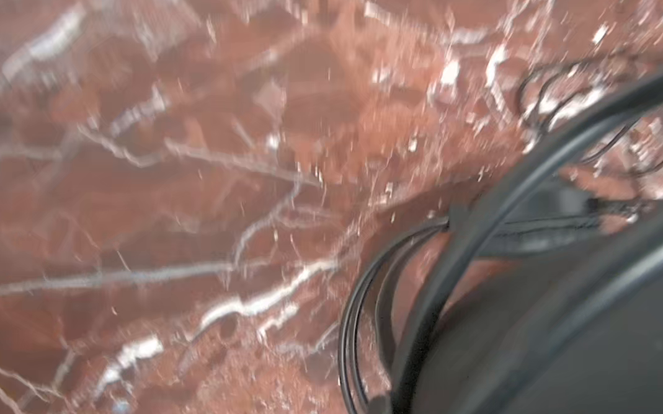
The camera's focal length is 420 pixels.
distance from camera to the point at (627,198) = 33 centimetres
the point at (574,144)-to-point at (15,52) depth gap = 36 centimetres
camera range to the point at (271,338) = 35 centimetres
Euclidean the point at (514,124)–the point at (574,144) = 32 centimetres
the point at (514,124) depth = 36 centimetres
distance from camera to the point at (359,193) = 36 centimetres
